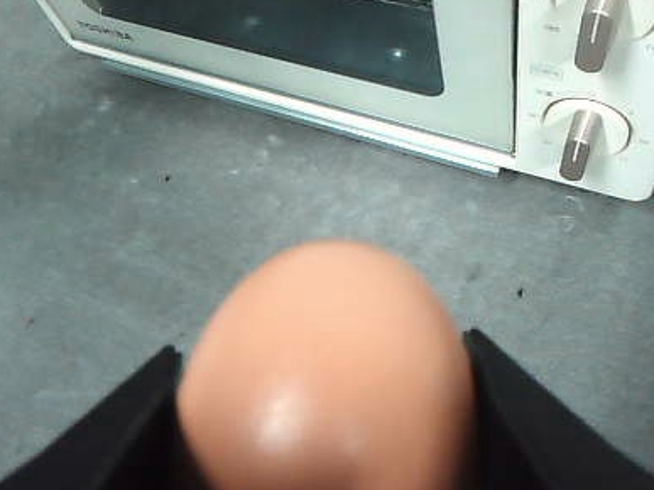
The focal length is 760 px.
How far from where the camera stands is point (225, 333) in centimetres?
10.3

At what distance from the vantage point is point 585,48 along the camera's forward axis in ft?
0.867

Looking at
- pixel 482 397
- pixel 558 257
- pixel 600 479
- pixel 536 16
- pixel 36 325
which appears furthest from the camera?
pixel 36 325

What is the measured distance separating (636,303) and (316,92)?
195 millimetres

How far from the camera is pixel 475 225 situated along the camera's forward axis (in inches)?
15.99

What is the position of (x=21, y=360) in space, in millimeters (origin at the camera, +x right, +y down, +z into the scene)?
(-165, 62, 418)

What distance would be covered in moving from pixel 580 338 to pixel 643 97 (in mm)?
124

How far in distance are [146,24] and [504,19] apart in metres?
0.229

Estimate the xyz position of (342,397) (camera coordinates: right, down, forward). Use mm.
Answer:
(2, 18, 93)

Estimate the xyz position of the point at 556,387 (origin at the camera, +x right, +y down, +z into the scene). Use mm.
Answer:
(106, 65, 361)

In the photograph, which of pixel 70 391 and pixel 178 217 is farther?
pixel 178 217

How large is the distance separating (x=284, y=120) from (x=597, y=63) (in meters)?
0.229

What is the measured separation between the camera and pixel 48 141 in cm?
48.8

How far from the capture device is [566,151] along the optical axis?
32.3 cm

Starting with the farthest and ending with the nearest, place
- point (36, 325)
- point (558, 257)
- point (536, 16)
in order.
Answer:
point (36, 325) > point (558, 257) > point (536, 16)

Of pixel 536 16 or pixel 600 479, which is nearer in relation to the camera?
pixel 600 479

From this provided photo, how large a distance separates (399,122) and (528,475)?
0.328 metres

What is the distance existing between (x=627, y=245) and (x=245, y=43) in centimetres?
22.6

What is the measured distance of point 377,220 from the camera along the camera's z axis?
0.419m

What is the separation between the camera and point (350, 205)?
42.7 cm

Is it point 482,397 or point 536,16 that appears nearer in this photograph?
point 482,397

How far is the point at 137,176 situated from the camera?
1.517 ft

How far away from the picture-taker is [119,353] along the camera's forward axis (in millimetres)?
410
